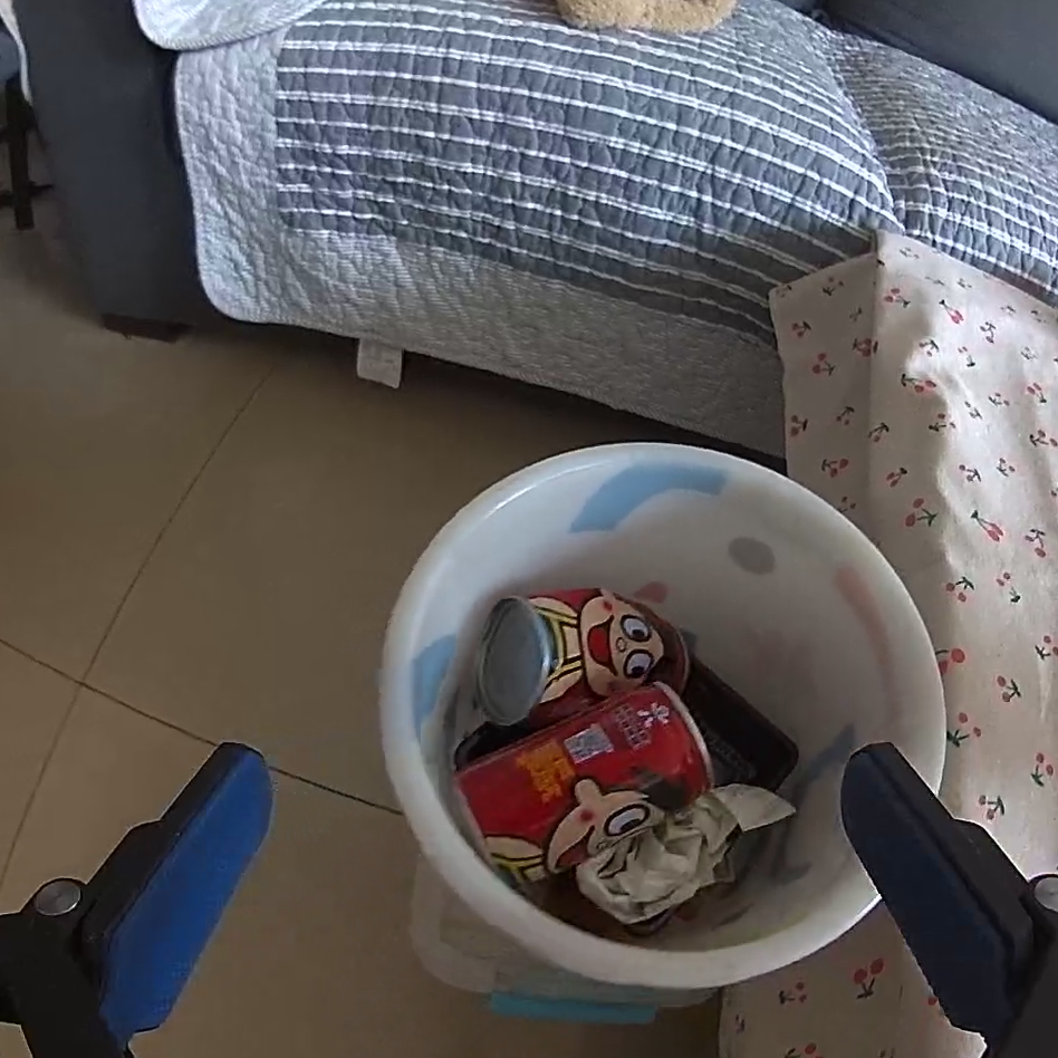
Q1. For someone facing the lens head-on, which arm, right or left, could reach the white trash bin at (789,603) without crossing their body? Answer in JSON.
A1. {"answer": "left"}

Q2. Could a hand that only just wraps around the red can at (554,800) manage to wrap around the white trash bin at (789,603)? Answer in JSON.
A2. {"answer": "no"}

